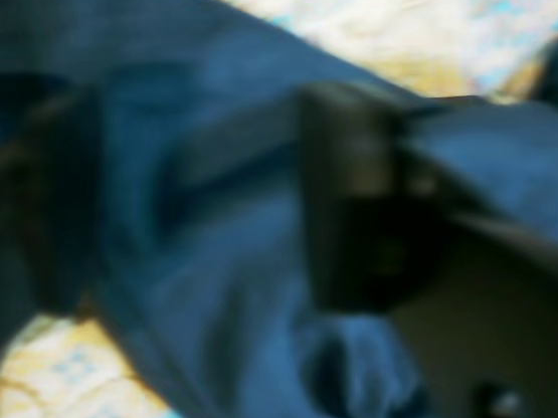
Query: What distance separates the surface at (264, 67) from the camera?
Result: About 16 centimetres.
Query: What distance separates the surface at (36, 412) from the camera?
Result: About 16 centimetres.
Query: What distance separates the surface at (201, 369) from the camera?
Result: About 18 centimetres.
Query: What distance separates the surface at (332, 11) from the camera?
Result: About 20 centimetres.
